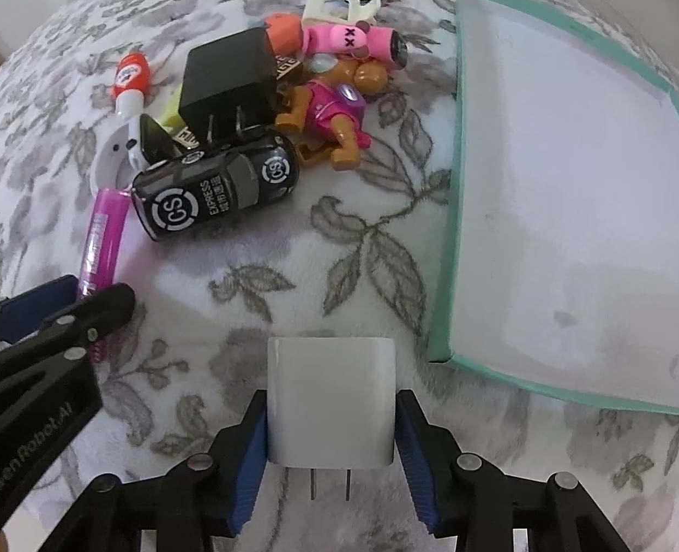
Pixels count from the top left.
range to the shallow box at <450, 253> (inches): 4.5
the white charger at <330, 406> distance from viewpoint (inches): 3.8
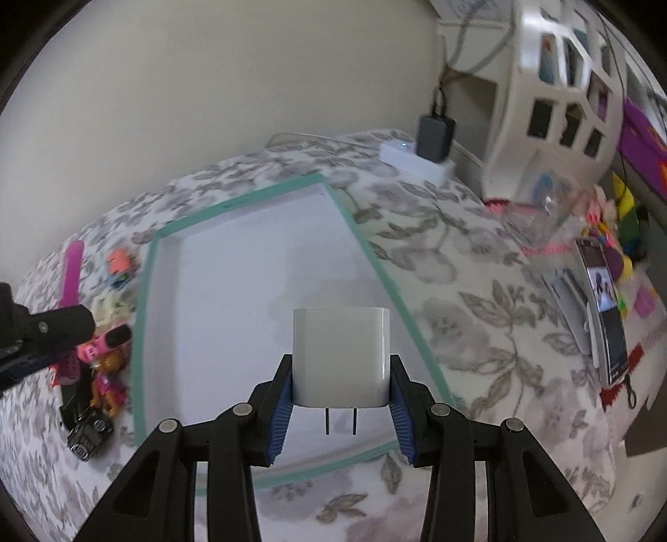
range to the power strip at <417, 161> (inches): 12.7
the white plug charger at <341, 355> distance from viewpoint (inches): 3.9
